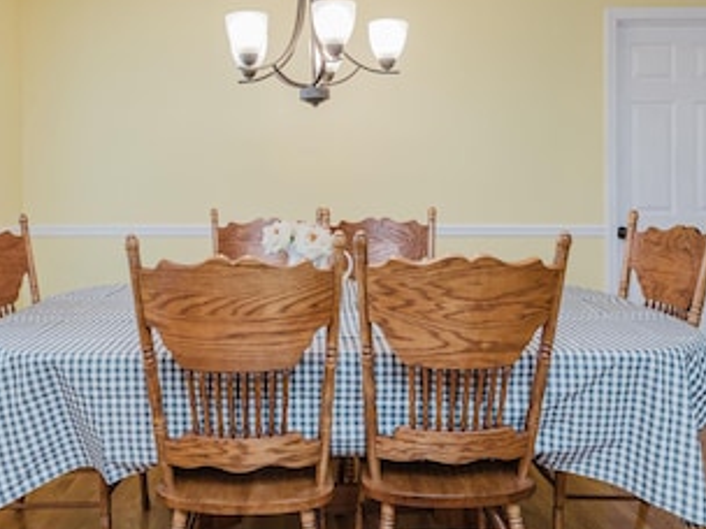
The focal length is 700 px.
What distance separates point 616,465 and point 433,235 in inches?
52.3

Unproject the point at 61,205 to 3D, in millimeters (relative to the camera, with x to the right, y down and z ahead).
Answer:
(-1493, -309, 3480)

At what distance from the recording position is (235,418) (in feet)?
5.24

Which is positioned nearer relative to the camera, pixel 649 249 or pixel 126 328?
pixel 126 328

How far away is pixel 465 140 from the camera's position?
3.57 meters

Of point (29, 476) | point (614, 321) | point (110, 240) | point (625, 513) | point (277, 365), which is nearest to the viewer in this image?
point (277, 365)

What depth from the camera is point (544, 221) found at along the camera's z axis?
11.9 ft

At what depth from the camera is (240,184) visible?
3532mm

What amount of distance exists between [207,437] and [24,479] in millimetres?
555

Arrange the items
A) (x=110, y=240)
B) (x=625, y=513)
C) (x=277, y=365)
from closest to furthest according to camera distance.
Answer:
1. (x=277, y=365)
2. (x=625, y=513)
3. (x=110, y=240)

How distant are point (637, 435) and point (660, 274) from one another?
71cm

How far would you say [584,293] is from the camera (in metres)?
2.55

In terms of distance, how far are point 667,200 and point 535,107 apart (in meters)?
0.86

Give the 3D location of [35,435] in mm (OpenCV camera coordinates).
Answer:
(-795, 421, 1742)

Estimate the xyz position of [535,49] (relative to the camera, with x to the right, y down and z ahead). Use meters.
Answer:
(0.92, -1.11, 3.55)

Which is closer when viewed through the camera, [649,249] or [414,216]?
[649,249]

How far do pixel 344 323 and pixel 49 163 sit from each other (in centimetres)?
223

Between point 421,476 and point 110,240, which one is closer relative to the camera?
point 421,476

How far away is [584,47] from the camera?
3566mm

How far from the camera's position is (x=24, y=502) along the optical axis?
7.92 feet

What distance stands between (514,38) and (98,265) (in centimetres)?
242

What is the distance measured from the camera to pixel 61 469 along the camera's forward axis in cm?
179

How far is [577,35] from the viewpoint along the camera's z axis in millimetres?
3555
